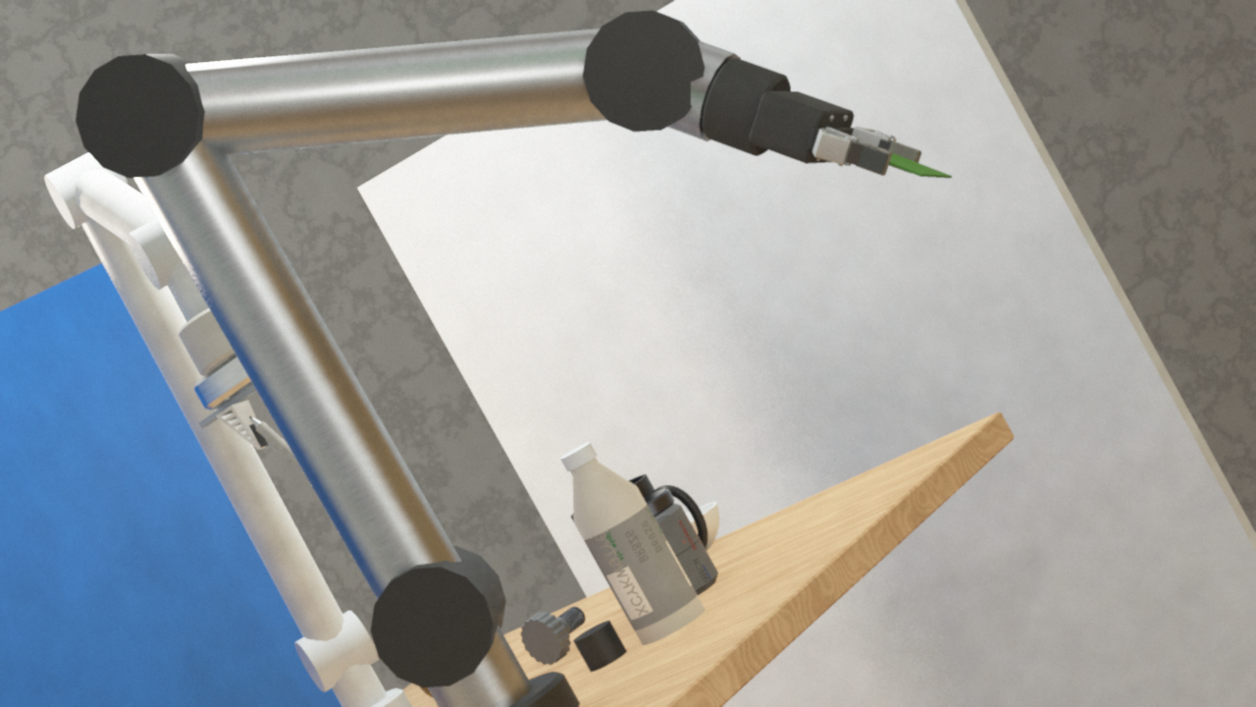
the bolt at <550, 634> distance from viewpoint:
2.9 metres
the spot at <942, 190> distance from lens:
3.2 metres
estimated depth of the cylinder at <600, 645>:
2.7 metres
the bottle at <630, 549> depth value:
2.7 metres
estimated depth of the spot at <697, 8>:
3.3 metres
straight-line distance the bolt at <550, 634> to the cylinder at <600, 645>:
0.2 metres
